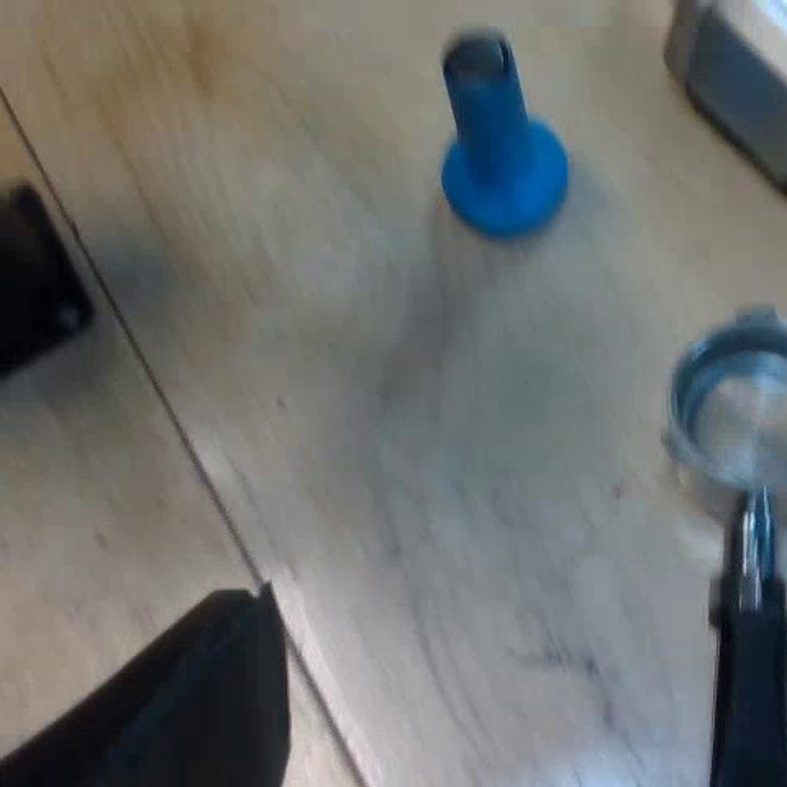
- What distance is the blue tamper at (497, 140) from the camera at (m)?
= 0.363
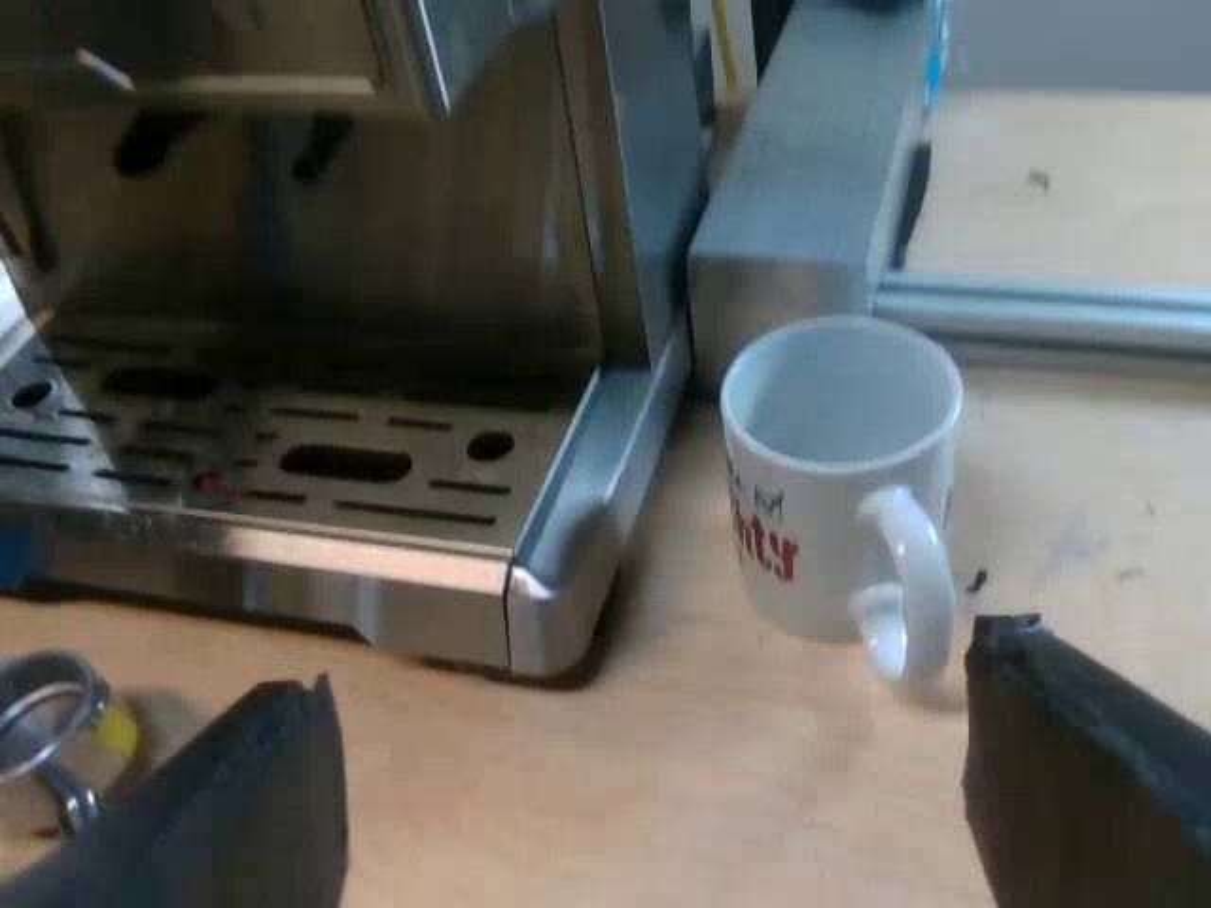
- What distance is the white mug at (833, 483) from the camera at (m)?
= 0.372
